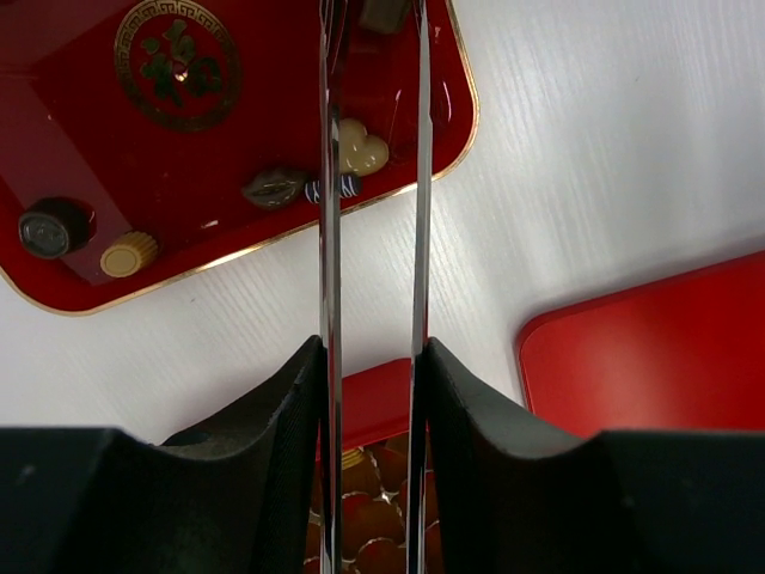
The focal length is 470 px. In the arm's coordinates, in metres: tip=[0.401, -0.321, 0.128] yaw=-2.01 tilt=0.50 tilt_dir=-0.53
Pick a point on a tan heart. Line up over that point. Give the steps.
Tan heart: at (362, 150)
Going straight down, the gripper lands at: (364, 247)
Offset right in the image: about -0.001 m
Offset up in the image: about 0.051 m
Image right, in the arm's axes = (cos(yaw), sin(yaw)) = (cos(-2.01), sin(-2.01)) = (-0.425, -0.905)
Image up, in the arm's axes = (-sin(yaw), cos(yaw)) = (0.905, -0.425)
Move = offset right * image right + offset up * image up = -0.001 * (-0.425, -0.905) + 0.051 * (0.905, -0.425) = (0.047, -0.021) m
Goal = tip + move = (0.401, -0.321) + (0.047, -0.021) = (0.448, -0.342) m
Length of the move = sqrt(0.047^2 + (-0.021)^2) = 0.051 m
Lined up already (within 0.02 m)? 0.051 >= 0.02, so no
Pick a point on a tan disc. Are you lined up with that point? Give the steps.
Tan disc: at (134, 251)
Going straight down, the gripper lands at: (364, 247)
Offset right in the image: about -0.112 m
Offset up in the image: about 0.005 m
Image right, in the arm's axes = (cos(yaw), sin(yaw)) = (cos(-2.01), sin(-2.01)) = (-0.425, -0.905)
Image up, in the arm's axes = (-sin(yaw), cos(yaw)) = (0.905, -0.425)
Move = offset right * image right + offset up * image up = -0.112 * (-0.425, -0.905) + 0.005 * (0.905, -0.425) = (0.052, 0.099) m
Goal = tip + move = (0.401, -0.321) + (0.052, 0.099) = (0.453, -0.222) m
Length of the move = sqrt(0.052^2 + 0.099^2) = 0.112 m
Lined up (within 0.02 m)? 0.112 >= 0.02, so no
